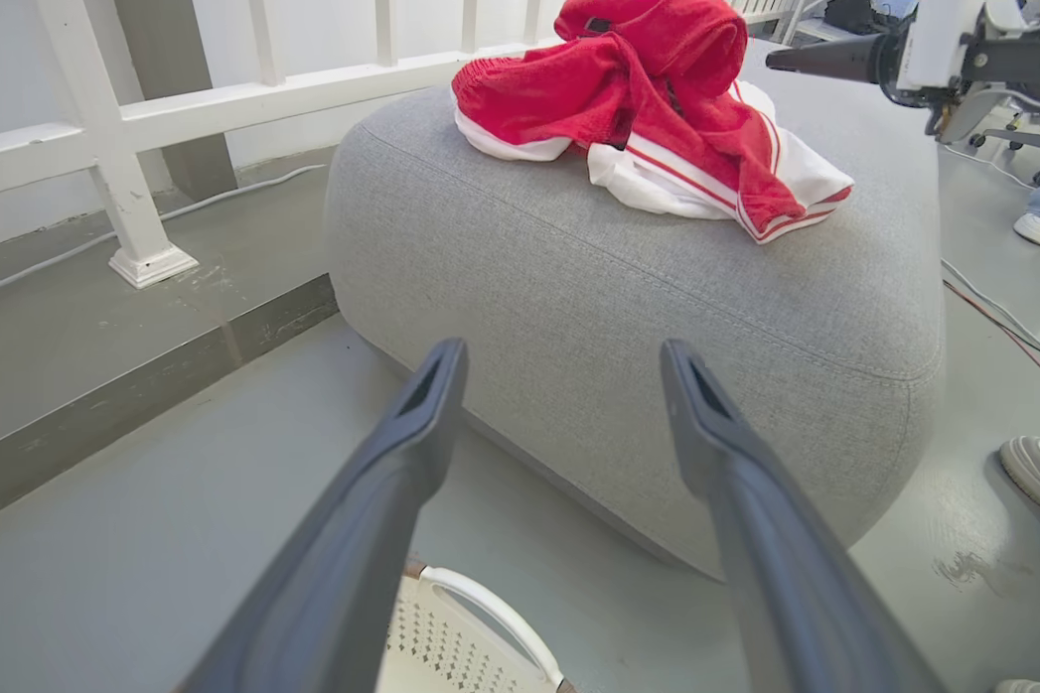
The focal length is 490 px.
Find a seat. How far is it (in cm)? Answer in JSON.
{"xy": [656, 305], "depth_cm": 32.5}
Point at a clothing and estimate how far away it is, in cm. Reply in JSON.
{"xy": [665, 116], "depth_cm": 33.0}
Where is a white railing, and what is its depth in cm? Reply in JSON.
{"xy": [138, 116], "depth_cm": 49.6}
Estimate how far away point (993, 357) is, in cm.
92.0
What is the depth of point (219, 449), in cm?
51.0
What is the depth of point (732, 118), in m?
0.329
